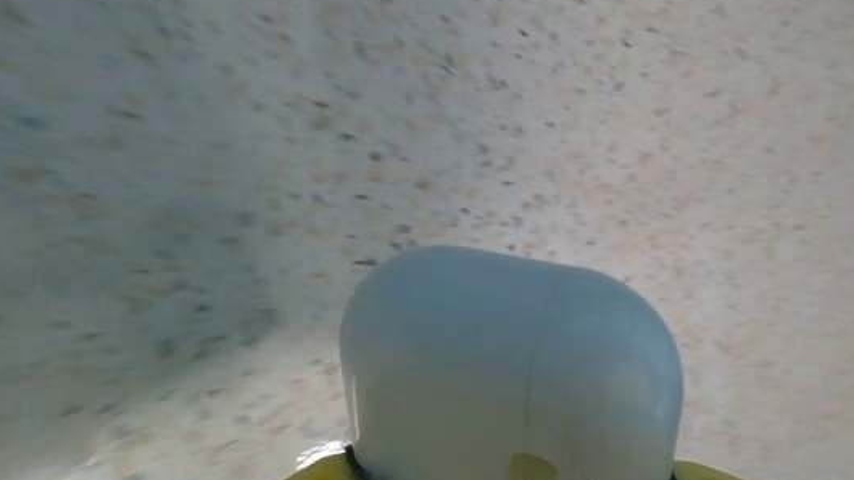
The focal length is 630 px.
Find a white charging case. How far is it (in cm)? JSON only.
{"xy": [514, 384], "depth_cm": 7.2}
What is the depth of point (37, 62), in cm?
9.5
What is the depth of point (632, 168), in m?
0.19
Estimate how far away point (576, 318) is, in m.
0.07
